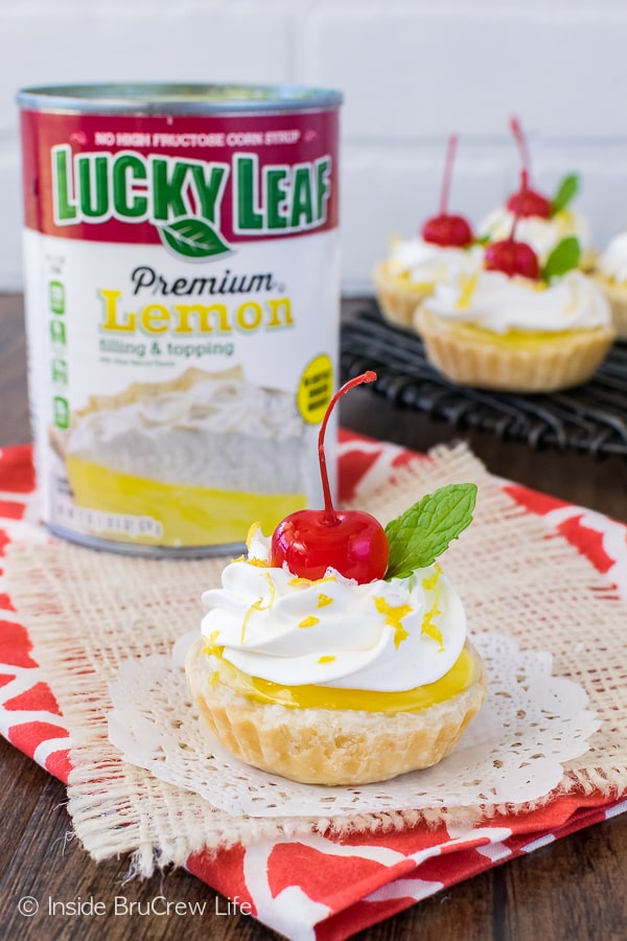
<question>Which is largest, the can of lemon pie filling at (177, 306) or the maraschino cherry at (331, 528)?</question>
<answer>can of lemon pie filling</answer>
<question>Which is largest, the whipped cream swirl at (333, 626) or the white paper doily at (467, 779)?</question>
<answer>white paper doily</answer>
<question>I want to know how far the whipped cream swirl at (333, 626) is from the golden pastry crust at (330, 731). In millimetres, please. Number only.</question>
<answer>22</answer>
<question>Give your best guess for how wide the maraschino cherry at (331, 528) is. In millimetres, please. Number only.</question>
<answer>22</answer>
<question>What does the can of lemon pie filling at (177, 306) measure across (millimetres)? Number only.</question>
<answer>80</answer>
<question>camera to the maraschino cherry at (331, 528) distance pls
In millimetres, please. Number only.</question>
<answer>399</answer>
